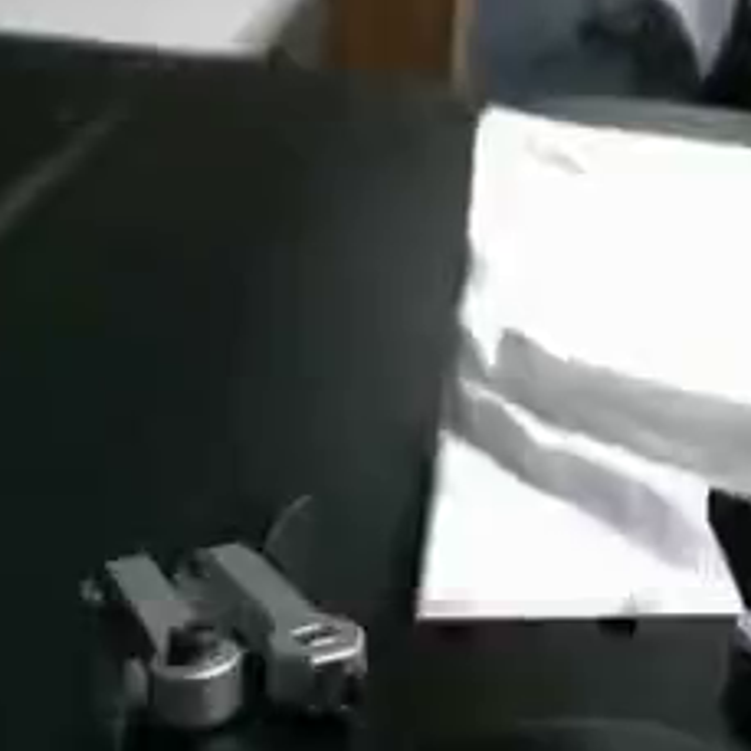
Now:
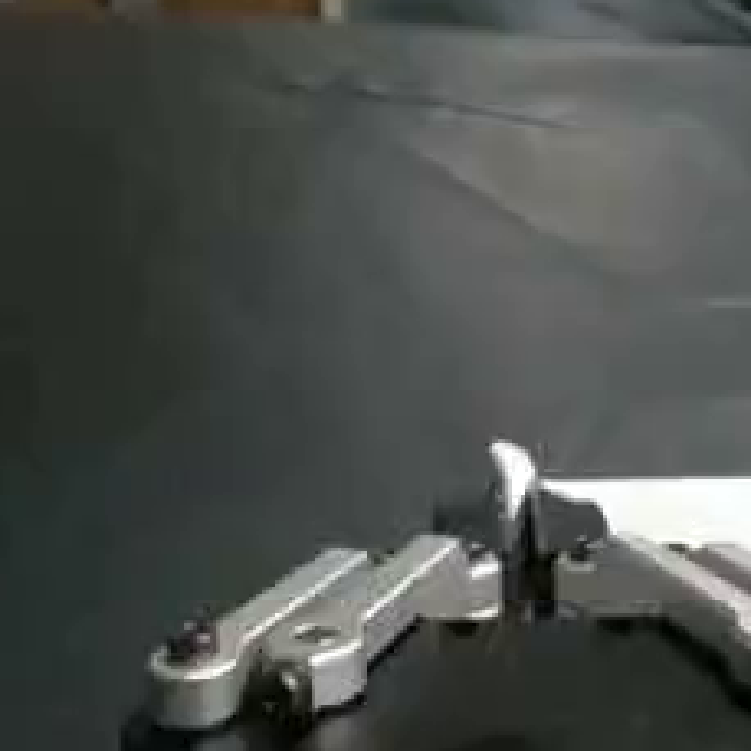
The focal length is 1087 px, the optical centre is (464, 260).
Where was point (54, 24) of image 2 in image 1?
[285, 70]
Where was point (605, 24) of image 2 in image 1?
hidden
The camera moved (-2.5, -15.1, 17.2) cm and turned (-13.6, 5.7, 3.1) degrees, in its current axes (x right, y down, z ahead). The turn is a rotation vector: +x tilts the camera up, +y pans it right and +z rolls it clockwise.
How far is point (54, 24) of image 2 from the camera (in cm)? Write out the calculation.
Match in image 1: (285, 70)
Lens distortion: small
Corrected for the turn = (285, 70) rotated by (13.6, -5.7, -3.1) degrees = (135, -207)
Disparity in y = -207 − 24 = -231 px
Pixels from centre = -207 − 260 = -467 px
Depth = (focal length × move down − pixels from centre × move ahead) / disparity = (1087 × (-15.1) − (-467) × 17.2) / (-231) = (-16413.7 − (-8032.4)) / (-231) = -8381.3 / (-231) = 36.3 cm
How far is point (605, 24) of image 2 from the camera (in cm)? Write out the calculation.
Match in image 1: hidden, so can't triangulate
Depth by eye ≈ 223.1 cm
